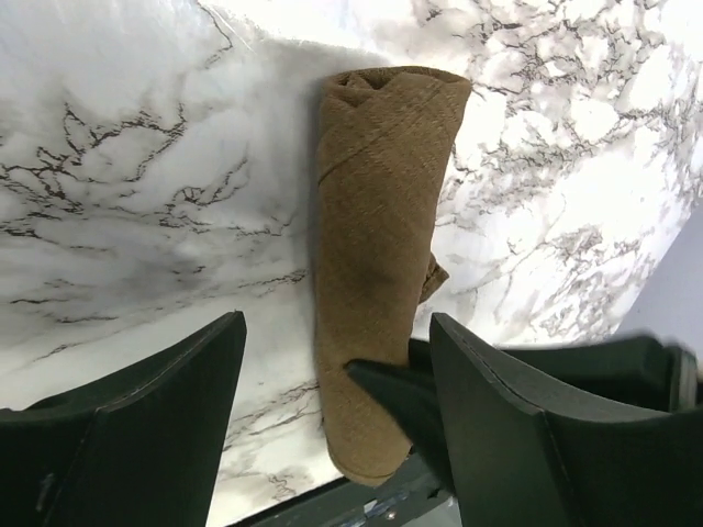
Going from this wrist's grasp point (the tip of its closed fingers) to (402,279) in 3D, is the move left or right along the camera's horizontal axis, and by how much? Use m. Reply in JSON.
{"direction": "right", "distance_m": 0.026}

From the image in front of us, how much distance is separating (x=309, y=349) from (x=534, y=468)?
0.530 ft

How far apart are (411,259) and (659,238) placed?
54.4 centimetres

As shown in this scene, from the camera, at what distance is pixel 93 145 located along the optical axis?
11.6 centimetres

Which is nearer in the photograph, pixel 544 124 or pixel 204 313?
pixel 204 313

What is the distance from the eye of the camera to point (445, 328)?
128 mm

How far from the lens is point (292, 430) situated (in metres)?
0.247

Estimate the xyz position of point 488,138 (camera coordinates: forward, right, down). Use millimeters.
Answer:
(224, 70, -68)

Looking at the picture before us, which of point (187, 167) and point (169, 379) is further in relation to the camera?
point (187, 167)

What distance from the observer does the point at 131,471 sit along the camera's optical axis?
76 millimetres

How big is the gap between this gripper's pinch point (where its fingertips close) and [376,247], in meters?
0.033

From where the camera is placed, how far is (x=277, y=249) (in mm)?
174

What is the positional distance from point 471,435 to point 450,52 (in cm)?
15.2

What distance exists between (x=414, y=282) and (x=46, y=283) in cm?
12.7

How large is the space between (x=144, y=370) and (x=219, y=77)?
8.7 centimetres

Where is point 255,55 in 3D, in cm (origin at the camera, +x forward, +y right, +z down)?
(13.1, -3.0, -6.5)

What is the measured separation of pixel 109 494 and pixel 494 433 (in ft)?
0.229

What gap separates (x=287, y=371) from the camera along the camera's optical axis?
217 mm

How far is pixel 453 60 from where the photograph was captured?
182 mm

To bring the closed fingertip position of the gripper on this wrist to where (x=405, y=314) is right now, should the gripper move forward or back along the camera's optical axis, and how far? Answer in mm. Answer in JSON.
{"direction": "forward", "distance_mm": 38}

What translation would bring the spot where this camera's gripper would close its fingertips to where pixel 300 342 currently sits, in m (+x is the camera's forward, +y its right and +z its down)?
(0.062, -0.020, 0.017)

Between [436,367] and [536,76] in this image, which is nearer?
[436,367]

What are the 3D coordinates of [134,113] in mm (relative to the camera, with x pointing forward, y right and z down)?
(119, -61, -43)

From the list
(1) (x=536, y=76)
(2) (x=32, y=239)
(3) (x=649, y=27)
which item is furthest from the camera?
(3) (x=649, y=27)

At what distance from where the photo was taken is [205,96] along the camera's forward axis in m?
0.128

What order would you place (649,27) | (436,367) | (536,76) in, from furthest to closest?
(649,27) > (536,76) > (436,367)

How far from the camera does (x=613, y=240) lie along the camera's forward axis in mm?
441
